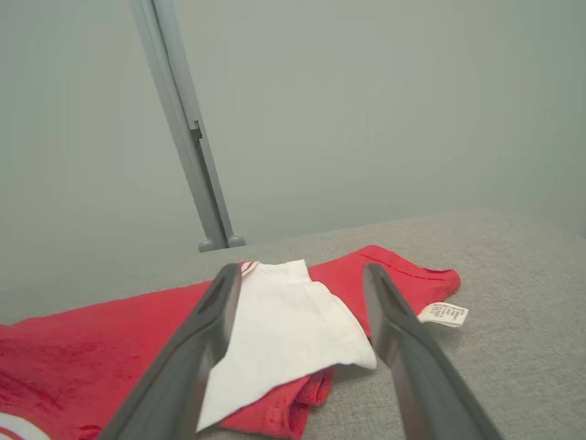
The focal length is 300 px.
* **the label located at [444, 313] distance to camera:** 8.2 in
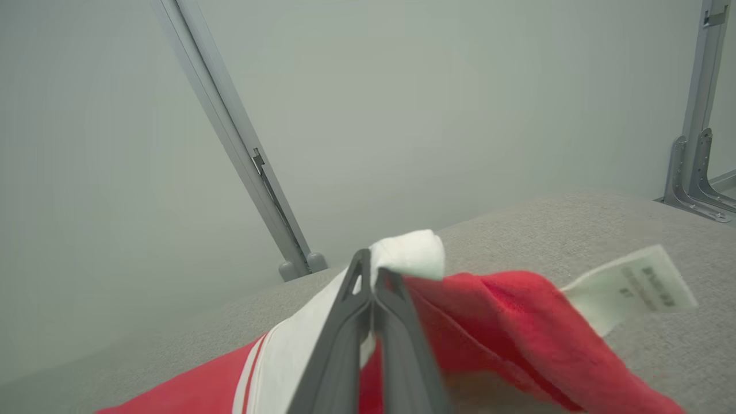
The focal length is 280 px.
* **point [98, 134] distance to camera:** 20.3 in
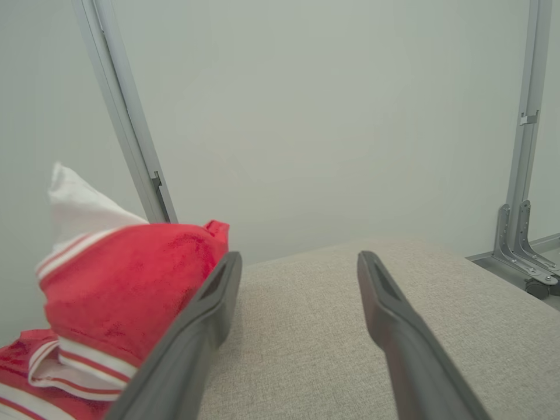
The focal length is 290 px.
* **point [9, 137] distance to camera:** 24.8 in
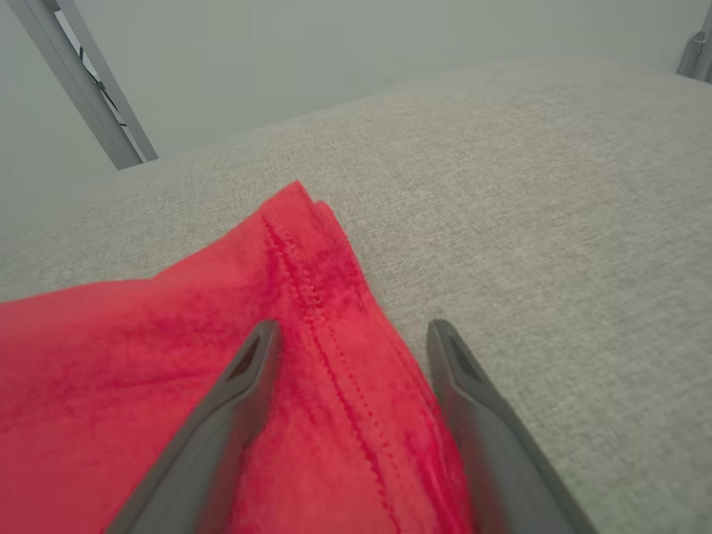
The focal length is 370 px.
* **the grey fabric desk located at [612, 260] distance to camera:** 4.6 in
